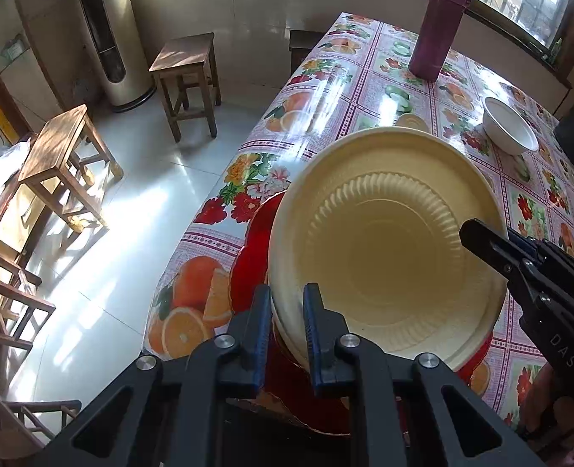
Please give distance of the point at (107, 174) from the point at (153, 48). Answer in mm. Tell me briefly.
Approximately 1080 millimeters.
Check whether the distance from the camera to the point at (393, 307) exceeds 60 millimeters. (yes/no)
yes
I want to know how far the point at (157, 382) is from the camera. Answer in mm. Tell me briefly.
Estimated at 60 millimeters.
